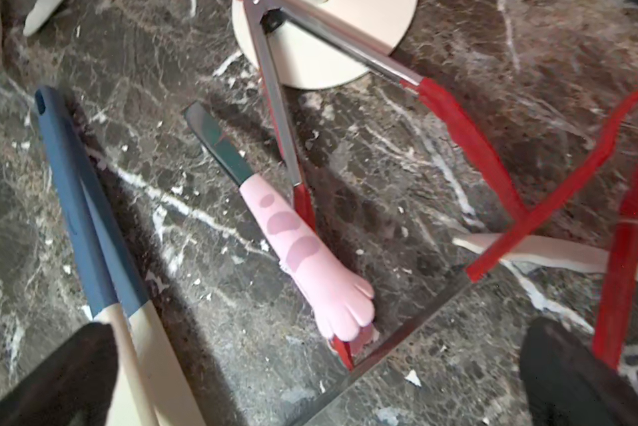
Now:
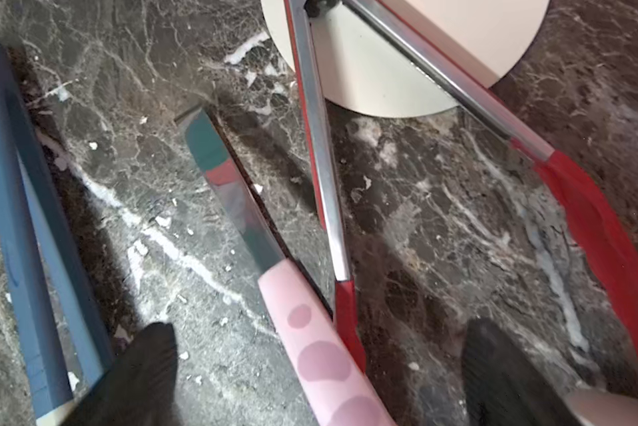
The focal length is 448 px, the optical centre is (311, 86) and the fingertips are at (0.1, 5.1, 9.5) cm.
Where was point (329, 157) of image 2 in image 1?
[286, 119]
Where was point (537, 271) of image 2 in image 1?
[434, 168]
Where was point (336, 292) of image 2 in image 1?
[294, 192]
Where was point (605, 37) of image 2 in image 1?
[457, 13]
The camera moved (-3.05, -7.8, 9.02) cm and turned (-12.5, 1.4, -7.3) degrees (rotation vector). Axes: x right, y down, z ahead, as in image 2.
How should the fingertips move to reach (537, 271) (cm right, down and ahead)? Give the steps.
In image 1: (434, 168)
Lens distortion: small
Corrected for the turn = (434, 168) rotated by (12.5, -1.4, 7.3) degrees = (415, 83)
Parallax in y = 83 - 271 = -188 px
Pixels from centre = 83 - 86 = -3 px
Depth = (focal length * move down - pixels from centre * move ahead) / parallax = (448 * (-7.8) - (-3) * 9.02) / (-188) = (-3494.4 - (-27.06)) / (-188) = -3467.34 / (-188) = 18.4 cm
Right of the camera ~ 9.3 cm
Down from the camera ~ 7.0 cm
From the fingertips = (right, down, depth) - fingertips = (9.3, 7.0, 18.4) - (0.1, 5.1, 9.5) = (9.2, 1.9, 8.9) cm
Is that point where the fingertips would close? no
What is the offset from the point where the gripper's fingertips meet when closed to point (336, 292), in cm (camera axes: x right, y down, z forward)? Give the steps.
In image 1: (294, 192)
Lens distortion: small
Corrected for the turn = (294, 192) rotated by (12.5, -1.4, 7.3) degrees = (277, 89)
Parallax in y = 89 - 292 = -203 px
Pixels from centre = 89 - 86 = 3 px
Depth = (focal length * move down - pixels from centre * move ahead) / parallax = (448 * (-7.8) - 3 * 9.02) / (-203) = (-3494.4 - 27.06) / (-203) = -3521.46 / (-203) = 17.3 cm
Right of the camera ~ 1.0 cm
Down from the camera ~ 7.4 cm
From the fingertips = (right, down, depth) - fingertips = (1.0, 7.4, 17.3) - (0.1, 5.1, 9.5) = (0.9, 2.3, 7.8) cm
Is that point where the fingertips would close? no
